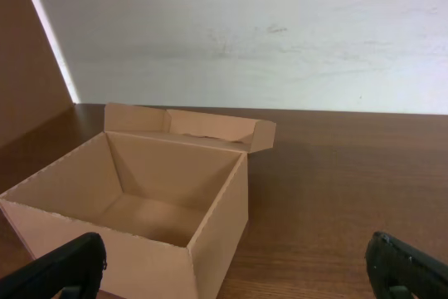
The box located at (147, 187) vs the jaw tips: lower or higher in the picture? higher
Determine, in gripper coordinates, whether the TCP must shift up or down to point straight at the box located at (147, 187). down
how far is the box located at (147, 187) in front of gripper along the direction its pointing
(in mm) 233
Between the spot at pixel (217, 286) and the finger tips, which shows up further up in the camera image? the finger tips
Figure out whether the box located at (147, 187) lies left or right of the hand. left
